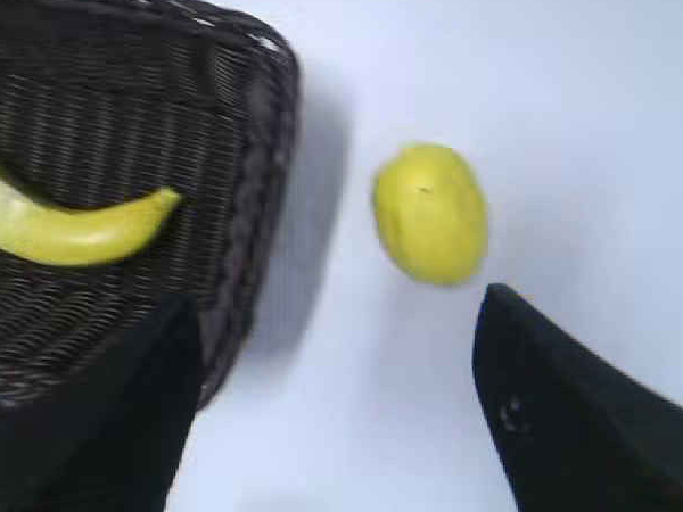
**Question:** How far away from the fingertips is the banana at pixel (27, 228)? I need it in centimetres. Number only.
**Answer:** 26.7

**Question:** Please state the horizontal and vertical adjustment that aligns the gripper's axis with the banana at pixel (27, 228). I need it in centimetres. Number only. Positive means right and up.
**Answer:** (-17.3, -6.4)

